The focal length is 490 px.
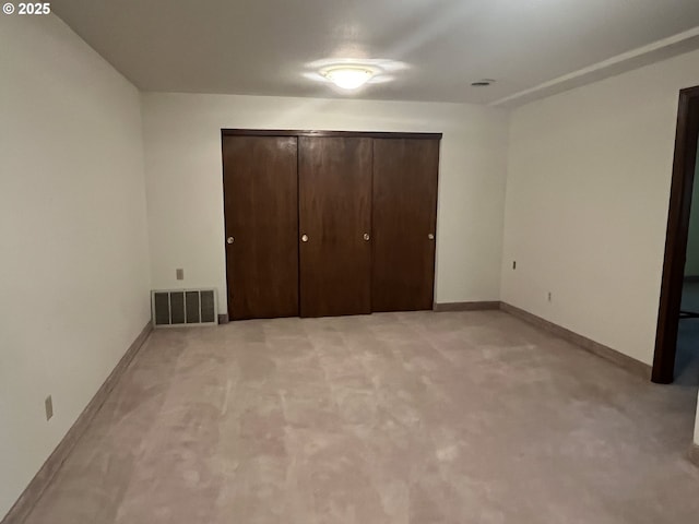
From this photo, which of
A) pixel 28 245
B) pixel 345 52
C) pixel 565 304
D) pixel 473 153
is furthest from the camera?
pixel 473 153

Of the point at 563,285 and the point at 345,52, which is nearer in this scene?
the point at 345,52

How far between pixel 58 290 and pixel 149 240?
241cm

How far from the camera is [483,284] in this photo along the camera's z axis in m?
5.74

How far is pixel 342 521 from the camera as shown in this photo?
2.10 metres

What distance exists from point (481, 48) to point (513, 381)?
7.69 feet

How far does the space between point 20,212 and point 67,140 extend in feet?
2.48

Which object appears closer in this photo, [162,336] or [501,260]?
[162,336]

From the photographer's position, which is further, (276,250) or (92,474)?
(276,250)

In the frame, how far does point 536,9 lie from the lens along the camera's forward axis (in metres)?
2.47

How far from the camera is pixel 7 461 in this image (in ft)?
6.53

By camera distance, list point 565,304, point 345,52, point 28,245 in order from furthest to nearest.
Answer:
1. point 565,304
2. point 345,52
3. point 28,245

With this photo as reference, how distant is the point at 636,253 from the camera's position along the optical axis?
3789mm

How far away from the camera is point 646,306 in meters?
3.72

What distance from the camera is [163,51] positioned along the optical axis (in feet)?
10.8

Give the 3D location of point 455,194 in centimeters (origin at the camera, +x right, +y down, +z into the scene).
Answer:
(120, -76, 551)

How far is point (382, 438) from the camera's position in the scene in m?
2.79

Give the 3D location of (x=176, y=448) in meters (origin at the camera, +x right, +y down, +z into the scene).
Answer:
(-0.95, 1.02, 2.69)

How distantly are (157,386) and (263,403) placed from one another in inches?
33.3

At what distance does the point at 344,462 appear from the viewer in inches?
100

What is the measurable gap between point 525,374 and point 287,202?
9.40ft

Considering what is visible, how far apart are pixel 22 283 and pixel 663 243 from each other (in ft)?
13.0

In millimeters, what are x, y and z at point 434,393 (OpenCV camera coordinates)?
(588, 915, 3402)
